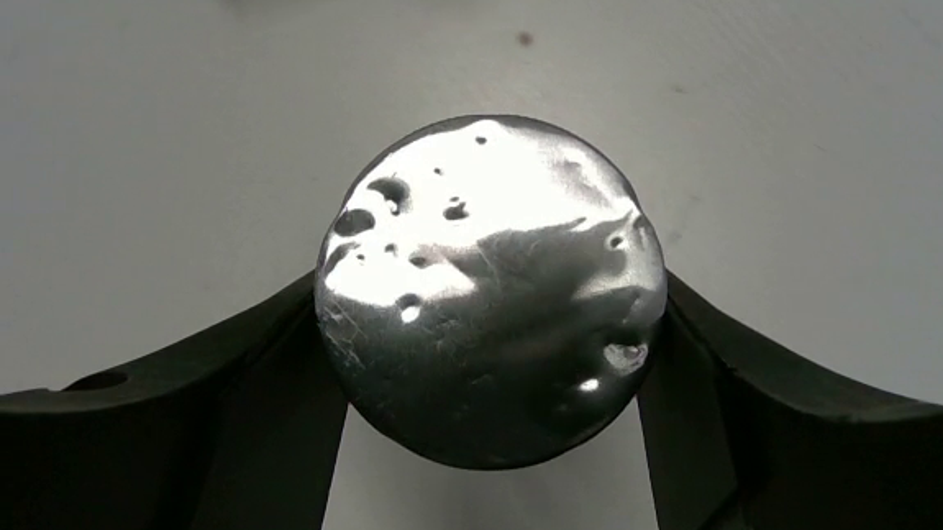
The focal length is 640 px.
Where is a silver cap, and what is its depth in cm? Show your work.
Position in the image: (494, 278)
Edges: (420, 132), (562, 451)
Size in the image = √((562 - 420)² + (451 - 132)²) = 349 px
True size ≈ 5.6 cm
Depth = focal length × true size / size in the image = 640 × 5.6 / 349 = 10.3 cm
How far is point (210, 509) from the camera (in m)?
0.08
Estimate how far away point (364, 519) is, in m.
0.27
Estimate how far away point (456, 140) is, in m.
0.11
